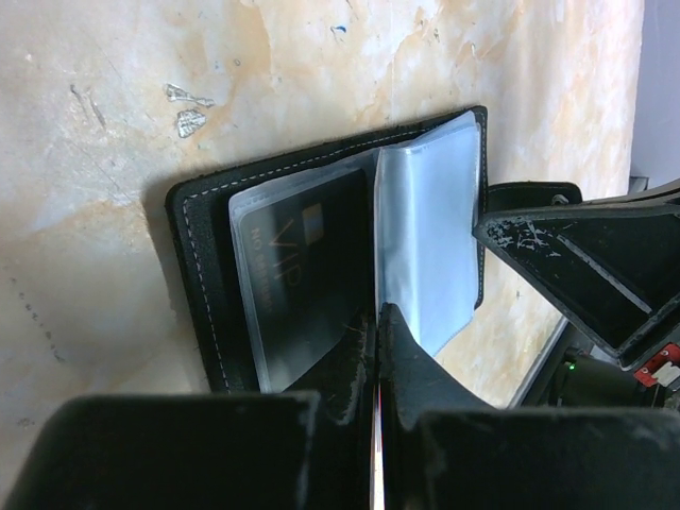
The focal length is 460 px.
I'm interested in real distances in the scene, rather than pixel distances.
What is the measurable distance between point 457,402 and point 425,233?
0.328ft

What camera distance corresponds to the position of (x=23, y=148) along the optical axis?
9.1 cm

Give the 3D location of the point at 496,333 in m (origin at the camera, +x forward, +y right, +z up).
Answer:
(0.282, 0.099, -0.049)

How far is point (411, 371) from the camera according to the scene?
0.289 ft

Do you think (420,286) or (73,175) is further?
(420,286)

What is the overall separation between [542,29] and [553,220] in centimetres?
12.4

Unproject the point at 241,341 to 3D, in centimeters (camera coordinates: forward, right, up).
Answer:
(12.8, -2.6, -2.4)

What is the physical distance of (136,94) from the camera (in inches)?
4.05

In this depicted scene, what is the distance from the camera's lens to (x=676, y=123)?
0.480 meters

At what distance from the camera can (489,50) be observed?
0.207 m

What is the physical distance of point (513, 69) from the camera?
0.749 ft

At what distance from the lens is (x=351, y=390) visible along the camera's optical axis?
0.259 ft

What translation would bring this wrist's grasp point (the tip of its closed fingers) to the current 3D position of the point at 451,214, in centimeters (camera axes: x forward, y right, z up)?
(4.1, 3.4, 3.6)

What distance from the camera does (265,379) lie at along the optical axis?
13.5cm

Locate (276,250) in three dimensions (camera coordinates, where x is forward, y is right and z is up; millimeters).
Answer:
(130, -17, 1)

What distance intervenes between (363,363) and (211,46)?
8.3 cm

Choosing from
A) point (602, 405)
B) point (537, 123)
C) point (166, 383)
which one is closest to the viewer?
point (166, 383)

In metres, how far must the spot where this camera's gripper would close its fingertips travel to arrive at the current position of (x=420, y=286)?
0.038

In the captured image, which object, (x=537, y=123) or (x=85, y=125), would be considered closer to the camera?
(x=85, y=125)

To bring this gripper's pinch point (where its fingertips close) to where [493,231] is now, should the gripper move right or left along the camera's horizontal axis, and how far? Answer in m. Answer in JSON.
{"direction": "right", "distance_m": 0.057}

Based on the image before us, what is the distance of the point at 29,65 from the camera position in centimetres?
8.9

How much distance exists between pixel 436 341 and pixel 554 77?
18.3cm

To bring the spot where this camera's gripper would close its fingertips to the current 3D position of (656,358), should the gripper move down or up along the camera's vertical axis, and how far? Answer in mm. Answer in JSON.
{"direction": "down", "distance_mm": 21}

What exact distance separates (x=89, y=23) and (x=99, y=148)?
2.4 cm

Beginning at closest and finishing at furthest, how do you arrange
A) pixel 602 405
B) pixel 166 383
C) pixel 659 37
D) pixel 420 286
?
1. pixel 166 383
2. pixel 420 286
3. pixel 602 405
4. pixel 659 37

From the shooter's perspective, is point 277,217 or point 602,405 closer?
point 277,217

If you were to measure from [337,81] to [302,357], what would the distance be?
8.7cm
